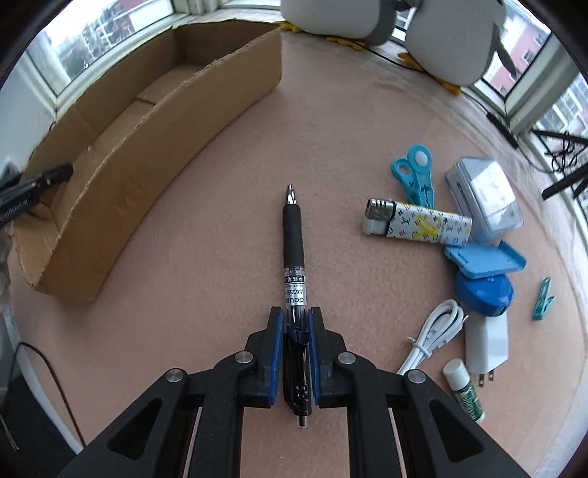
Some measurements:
Q: Give me the range from the camera to the spot at 455,113. Answer in centimeters.
A: around 18.4 cm
Q: Estimate the camera's range to the cardboard box at 165,139. Answer in centimeters.
A: around 10.4 cm
Q: How far does the camera sit from the small bottle at 463,389? Answer in centimeters.
A: around 10.2 cm
Q: Next, the distance between the black gel pen at 293,239 and the blue round holder at 481,290. Answer in centimeters.
A: around 12.4 cm
Q: I'd like the distance from the camera to the patterned lighter at 419,222. Answer in centimeters.
A: around 12.4 cm
Q: Length of the straight line joining the patterned lighter at 419,222 and the spot at 128,389? Answer in centimeters.
A: around 22.6 cm
